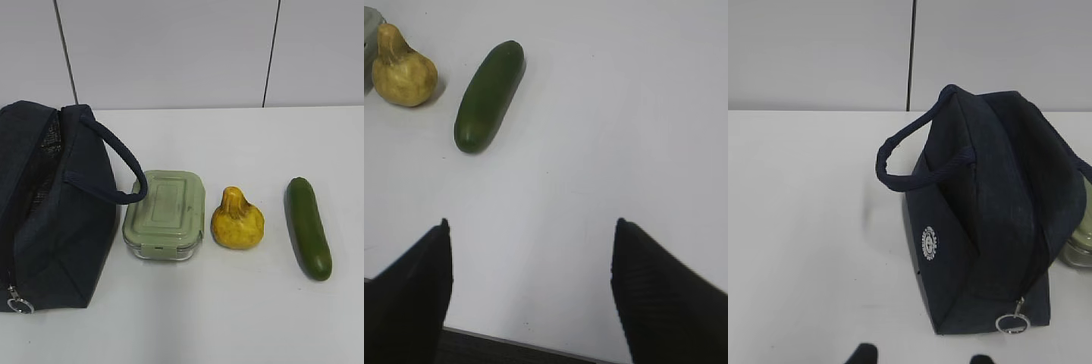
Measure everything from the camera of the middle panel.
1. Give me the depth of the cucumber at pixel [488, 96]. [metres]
0.413
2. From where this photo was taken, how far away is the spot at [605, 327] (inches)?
12.6
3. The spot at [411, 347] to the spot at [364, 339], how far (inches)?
0.9
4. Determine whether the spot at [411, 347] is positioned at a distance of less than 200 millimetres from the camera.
Yep
